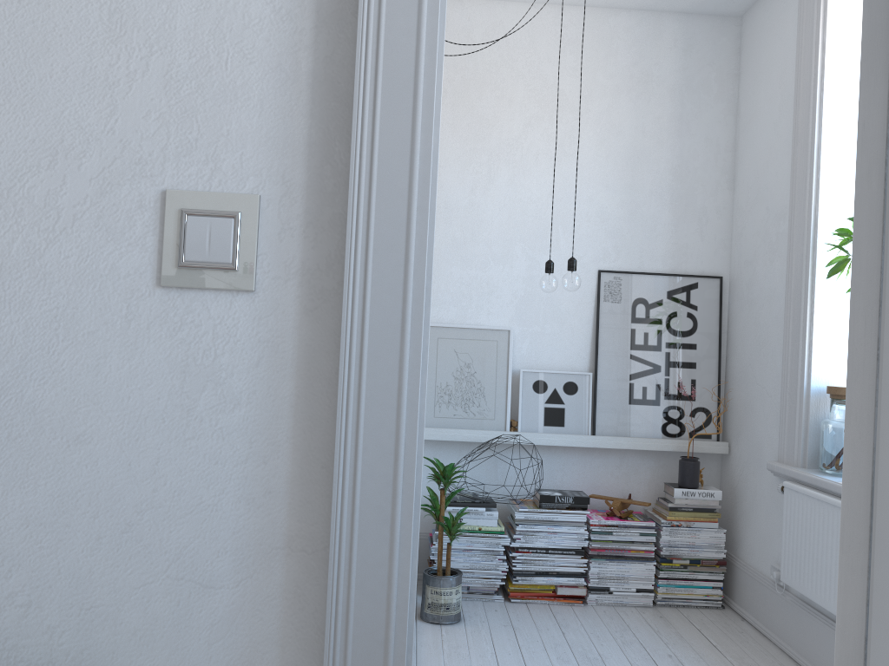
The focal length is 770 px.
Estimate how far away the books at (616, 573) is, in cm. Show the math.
Edge pixels: (587, 573), (654, 574)
True span ~ 32.2 cm
Span in the image = sqrt((654 - 587)**2 + (574 - 573)**2) = 67 px
Depth = focal length * true span / span in the image = 770 * 32.2 / 67 = 370.1 cm
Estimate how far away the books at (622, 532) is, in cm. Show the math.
Edge pixels: (588, 533), (656, 534)
True span ~ 32.5 cm
Span in the image = sqrt((656 - 588)**2 + (534 - 533)**2) = 68 px
Depth = focal length * true span / span in the image = 770 * 32.5 / 68 = 368.0 cm
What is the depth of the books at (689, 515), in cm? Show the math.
Edge pixels: (651, 511), (718, 519)
True span ~ 32.9 cm
Span in the image = sqrt((718 - 651)**2 + (519 - 511)**2) = 67 px
Depth = focal length * true span / span in the image = 770 * 32.9 / 67 = 378.1 cm
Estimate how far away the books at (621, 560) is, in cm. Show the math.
Edge pixels: (588, 559), (654, 560)
True span ~ 31.8 cm
Span in the image = sqrt((654 - 588)**2 + (560 - 559)**2) = 66 px
Depth = focal length * true span / span in the image = 770 * 31.8 / 66 = 371.0 cm
